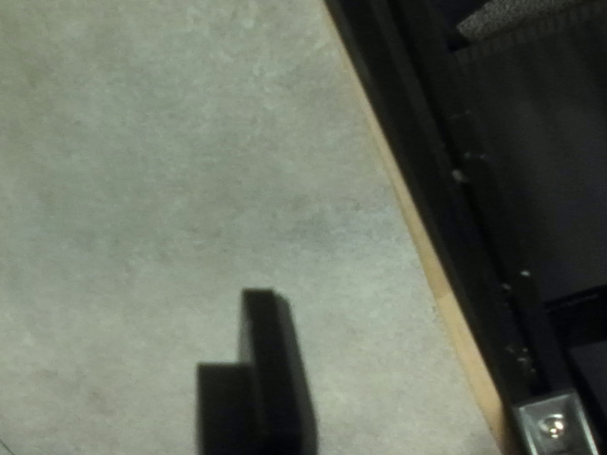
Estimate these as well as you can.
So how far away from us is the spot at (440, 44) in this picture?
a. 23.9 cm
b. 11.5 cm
a. 23.9 cm
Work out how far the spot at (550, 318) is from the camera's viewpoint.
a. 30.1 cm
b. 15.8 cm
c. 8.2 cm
a. 30.1 cm
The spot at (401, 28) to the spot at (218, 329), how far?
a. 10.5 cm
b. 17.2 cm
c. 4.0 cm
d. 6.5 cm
a. 10.5 cm
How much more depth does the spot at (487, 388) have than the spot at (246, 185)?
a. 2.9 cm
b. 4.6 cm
b. 4.6 cm
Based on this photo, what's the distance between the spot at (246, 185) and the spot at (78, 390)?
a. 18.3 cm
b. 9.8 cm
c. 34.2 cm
b. 9.8 cm
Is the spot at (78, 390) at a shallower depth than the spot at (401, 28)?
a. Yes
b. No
b. No
